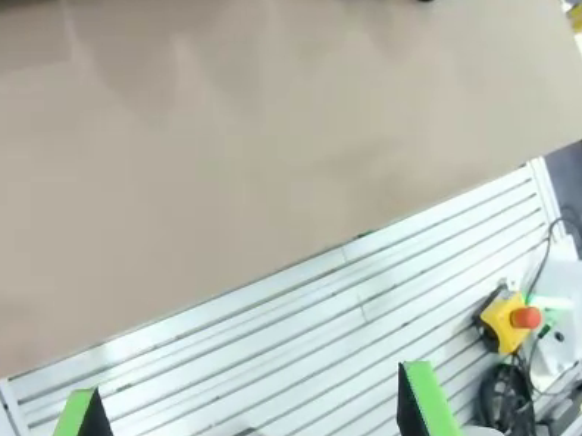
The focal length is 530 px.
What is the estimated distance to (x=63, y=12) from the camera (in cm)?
47.5

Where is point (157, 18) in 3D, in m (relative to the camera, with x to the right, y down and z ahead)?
(-0.136, -0.211, 0.521)

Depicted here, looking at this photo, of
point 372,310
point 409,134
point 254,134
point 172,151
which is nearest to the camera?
point 172,151

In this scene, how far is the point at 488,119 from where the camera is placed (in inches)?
28.91

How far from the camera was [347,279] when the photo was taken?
2.457ft

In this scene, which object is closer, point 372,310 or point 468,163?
point 468,163

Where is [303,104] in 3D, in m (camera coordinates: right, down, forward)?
(0.015, -0.127, 0.588)

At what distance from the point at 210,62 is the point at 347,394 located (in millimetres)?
482

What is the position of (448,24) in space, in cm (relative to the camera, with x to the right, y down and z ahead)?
(23.5, -28.4, 72.7)

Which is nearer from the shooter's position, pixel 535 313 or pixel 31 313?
pixel 31 313

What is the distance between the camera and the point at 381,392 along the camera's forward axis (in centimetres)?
75.1

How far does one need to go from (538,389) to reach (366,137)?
619 millimetres

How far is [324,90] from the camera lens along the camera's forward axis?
60.4cm

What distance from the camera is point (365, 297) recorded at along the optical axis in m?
0.758

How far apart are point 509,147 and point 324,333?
38.7 centimetres

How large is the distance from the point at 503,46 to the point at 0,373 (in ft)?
2.682

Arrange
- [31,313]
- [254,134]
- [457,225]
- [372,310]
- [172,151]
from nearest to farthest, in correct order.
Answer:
[31,313] → [172,151] → [254,134] → [372,310] → [457,225]

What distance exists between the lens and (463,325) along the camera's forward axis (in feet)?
2.762

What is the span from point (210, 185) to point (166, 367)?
0.243 metres

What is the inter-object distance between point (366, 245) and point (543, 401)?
0.503 meters

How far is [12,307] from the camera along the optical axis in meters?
0.421

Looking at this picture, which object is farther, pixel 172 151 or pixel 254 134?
pixel 254 134

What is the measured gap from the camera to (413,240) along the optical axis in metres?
0.812
